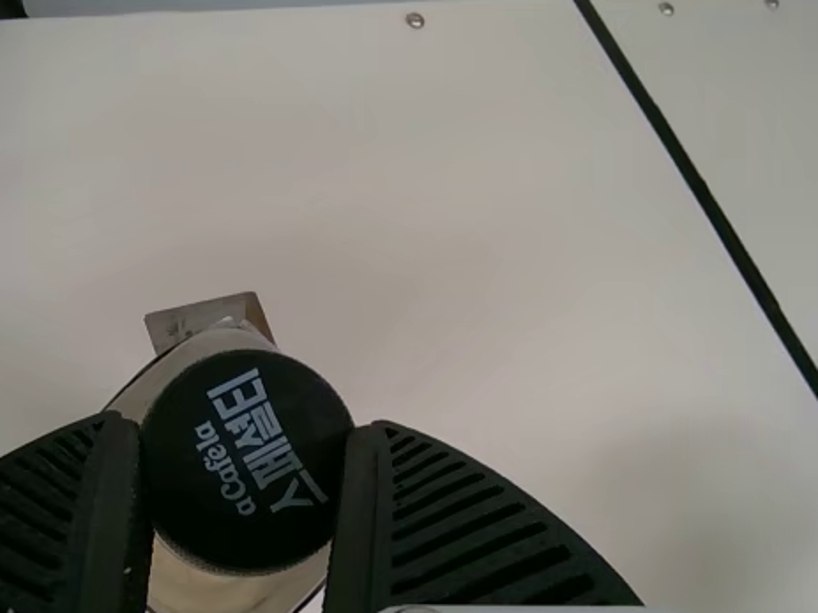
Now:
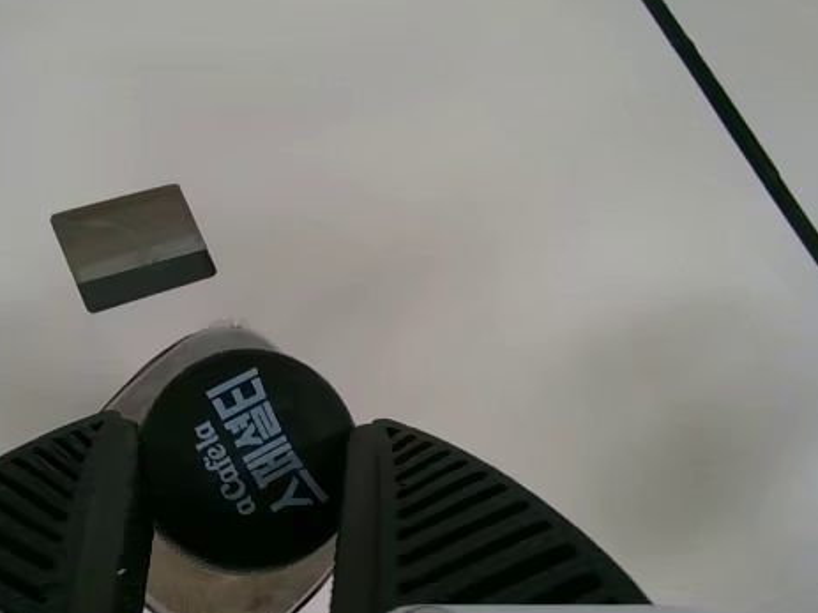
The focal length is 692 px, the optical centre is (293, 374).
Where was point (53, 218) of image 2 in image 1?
[146, 317]
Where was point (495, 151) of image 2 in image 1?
[528, 273]
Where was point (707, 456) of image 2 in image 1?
[708, 563]
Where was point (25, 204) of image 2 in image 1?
[122, 303]
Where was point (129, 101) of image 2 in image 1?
[214, 214]
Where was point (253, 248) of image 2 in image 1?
[316, 352]
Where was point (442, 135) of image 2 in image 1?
[483, 257]
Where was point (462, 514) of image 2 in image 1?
on the gripper
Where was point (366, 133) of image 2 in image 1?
[417, 252]
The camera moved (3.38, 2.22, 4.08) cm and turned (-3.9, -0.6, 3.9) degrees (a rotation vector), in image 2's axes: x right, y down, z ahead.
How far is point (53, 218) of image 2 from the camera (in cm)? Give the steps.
Same point in image 1: (146, 317)
Lens distortion: small
Without the rotation = (146, 317) rotated by (3.9, 0.6, -3.9) degrees = (147, 279)
Shift in x = 147 - 53 = 94 px
Pixels from centre = 147 - 293 = -146 px
Depth = (focal length * move right - pixels from centre * move ahead) / shift = (692 * 3.38 - (-146) * 4.08) / 94 = (2338.96 - (-595.68)) / 94 = 2934.64 / 94 = 31.2 cm
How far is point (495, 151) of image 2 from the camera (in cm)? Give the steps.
Same point in image 1: (528, 273)
Lens distortion: small
Without the rotation = (528, 273) rotated by (3.9, 0.6, -3.9) degrees = (530, 208)
Shift in y = 208 - 151 = 57 px
Pixels from centre = 208 - 374 = -166 px
Depth = (focal length * move down - pixels from centre * move ahead) / shift = (692 * 2.22 - (-166) * 4.08) / 57 = (1536.24 - (-677.28)) / 57 = 2213.52 / 57 = 38.8 cm
